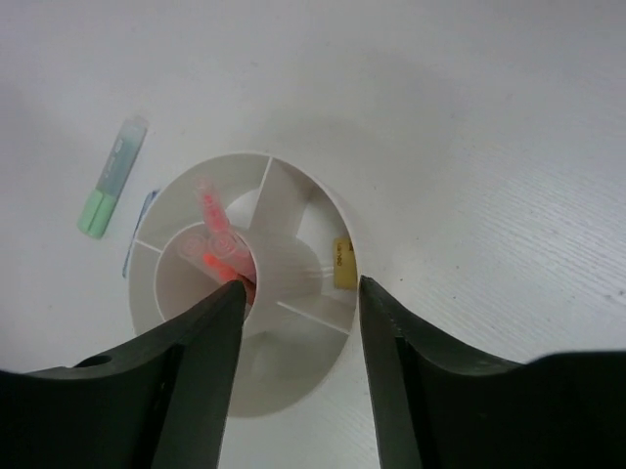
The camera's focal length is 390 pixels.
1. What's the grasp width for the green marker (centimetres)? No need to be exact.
~2 cm.
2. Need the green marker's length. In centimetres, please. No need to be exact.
~12 cm.
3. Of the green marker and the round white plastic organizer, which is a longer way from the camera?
The green marker.
